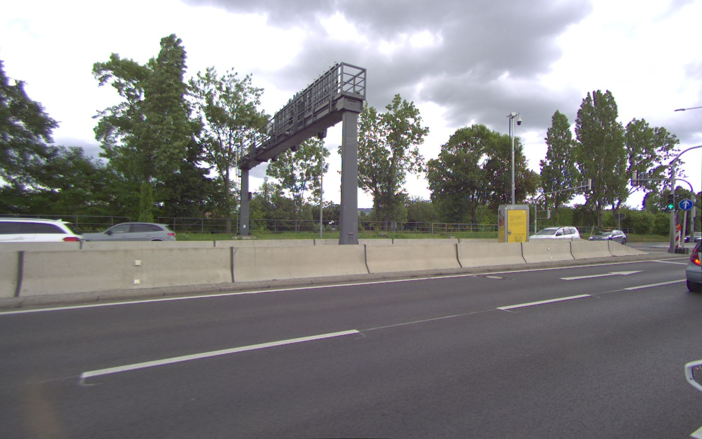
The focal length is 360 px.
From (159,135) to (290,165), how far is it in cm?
1562

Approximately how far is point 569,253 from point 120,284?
1604 cm

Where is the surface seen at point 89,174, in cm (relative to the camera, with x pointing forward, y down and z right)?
(2722, -344, -1998)

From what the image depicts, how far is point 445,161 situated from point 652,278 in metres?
36.7

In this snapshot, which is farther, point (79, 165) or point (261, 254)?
point (79, 165)

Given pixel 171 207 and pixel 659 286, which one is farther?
pixel 171 207

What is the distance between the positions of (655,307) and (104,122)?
33.3 meters

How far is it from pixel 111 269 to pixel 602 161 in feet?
205

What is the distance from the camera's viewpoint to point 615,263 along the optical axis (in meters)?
13.6

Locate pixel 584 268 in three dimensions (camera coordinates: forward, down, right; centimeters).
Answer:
(1203, 149, 771)

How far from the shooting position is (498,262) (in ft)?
39.8

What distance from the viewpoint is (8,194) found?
26.2m

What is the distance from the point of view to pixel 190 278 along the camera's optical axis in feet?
24.4

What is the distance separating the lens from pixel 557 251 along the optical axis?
14.9m

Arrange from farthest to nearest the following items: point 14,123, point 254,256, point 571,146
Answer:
point 571,146 → point 14,123 → point 254,256

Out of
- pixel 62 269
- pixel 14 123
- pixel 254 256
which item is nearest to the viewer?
pixel 62 269

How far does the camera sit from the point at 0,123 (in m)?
22.9

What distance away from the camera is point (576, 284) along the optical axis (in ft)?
29.2

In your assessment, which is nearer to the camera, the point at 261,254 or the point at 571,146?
the point at 261,254

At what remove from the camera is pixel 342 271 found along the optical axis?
30.2ft

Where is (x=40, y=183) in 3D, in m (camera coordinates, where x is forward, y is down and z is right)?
(30.72, -3.20, -26.77)

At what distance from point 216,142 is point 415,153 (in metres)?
22.4

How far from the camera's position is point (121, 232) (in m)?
12.0
